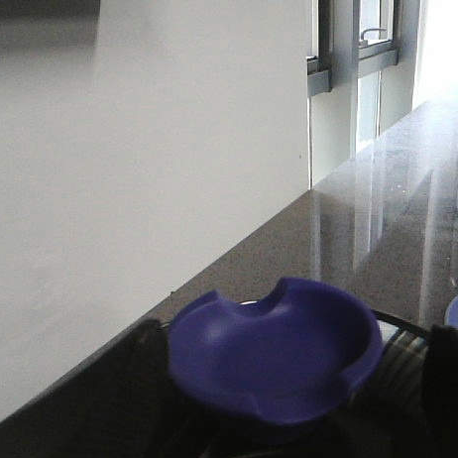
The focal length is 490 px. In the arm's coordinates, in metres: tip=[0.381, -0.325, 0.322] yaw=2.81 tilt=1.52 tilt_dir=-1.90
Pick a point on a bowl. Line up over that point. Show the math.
Bowl: pixel (276, 361)
Where the gripper would land: (301, 400)
Offset right in the picture ~ -0.007 m
Offset up in the picture ~ 0.019 m
Picture right, in the arm's axes = (cos(yaw), sin(yaw)) = (cos(2.81), sin(2.81)) = (-0.946, 0.326)
Picture up, in the arm's axes = (-sin(yaw), cos(yaw)) = (-0.326, -0.946)
Move = offset right * picture right + offset up * picture up = -0.007 * (-0.946, 0.326) + 0.019 * (-0.326, -0.946) = (0.000, -0.020) m
Target = tip + move = (0.381, -0.325) + (0.000, -0.020) = (0.381, -0.345) m
Distance to move = sqrt(0.000**2 + (-0.020)**2) = 0.02000 m
Lined up before the move (within 0.02 m)? 0.02000 >= 0.02, so no
